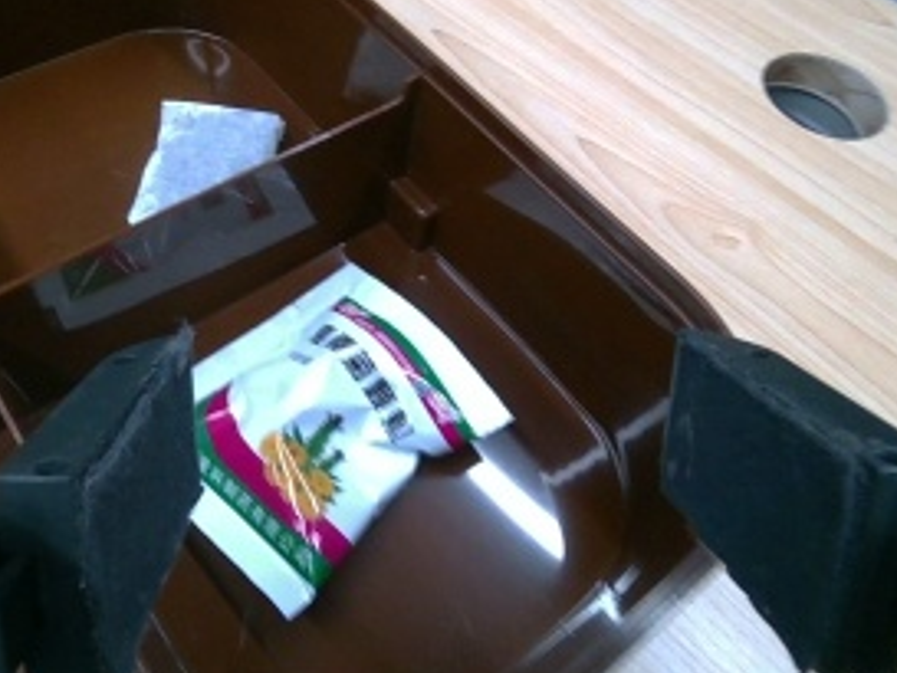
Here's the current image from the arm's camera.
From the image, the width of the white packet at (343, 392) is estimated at 7.7 centimetres.
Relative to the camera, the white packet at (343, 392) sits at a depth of 17.9 centimetres.
